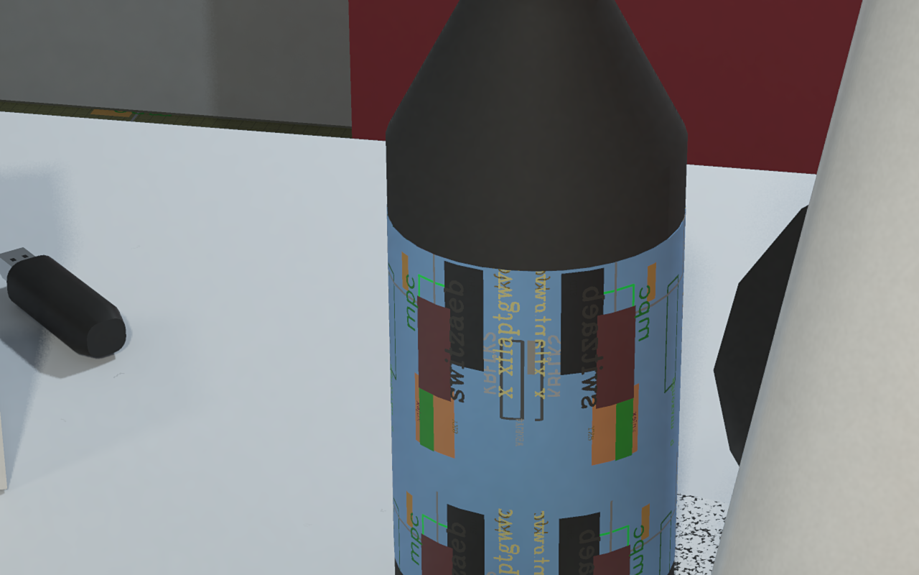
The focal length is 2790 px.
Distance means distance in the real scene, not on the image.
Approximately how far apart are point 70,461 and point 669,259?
7.15 inches

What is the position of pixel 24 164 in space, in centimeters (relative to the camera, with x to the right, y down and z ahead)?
(-12.8, -3.6, 82.3)

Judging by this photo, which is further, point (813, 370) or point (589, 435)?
point (589, 435)

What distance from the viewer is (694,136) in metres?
2.28

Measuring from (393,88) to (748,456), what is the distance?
78.34 inches

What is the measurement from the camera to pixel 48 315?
0.72 meters

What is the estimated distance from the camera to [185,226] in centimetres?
78.3

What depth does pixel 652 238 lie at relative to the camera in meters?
0.55

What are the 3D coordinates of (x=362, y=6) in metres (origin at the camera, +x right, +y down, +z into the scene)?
(-0.079, -0.231, 2.292)

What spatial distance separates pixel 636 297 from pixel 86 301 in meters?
0.21

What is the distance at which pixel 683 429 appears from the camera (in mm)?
677

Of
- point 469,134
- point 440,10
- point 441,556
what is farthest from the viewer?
point 440,10

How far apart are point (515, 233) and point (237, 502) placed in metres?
0.14

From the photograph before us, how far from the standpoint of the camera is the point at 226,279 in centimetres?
75.3

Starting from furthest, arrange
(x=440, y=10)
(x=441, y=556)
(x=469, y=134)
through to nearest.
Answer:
(x=440, y=10) → (x=441, y=556) → (x=469, y=134)

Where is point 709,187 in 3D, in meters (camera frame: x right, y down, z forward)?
(0.072, -0.029, 0.804)

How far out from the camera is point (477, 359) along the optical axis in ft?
1.80

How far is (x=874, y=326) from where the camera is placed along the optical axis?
12.55 inches

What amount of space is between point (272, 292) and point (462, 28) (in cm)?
21.8

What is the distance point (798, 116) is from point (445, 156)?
1.74 meters

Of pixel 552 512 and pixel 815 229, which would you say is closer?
pixel 815 229

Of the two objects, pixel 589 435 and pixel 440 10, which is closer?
pixel 589 435

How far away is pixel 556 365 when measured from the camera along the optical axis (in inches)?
21.54
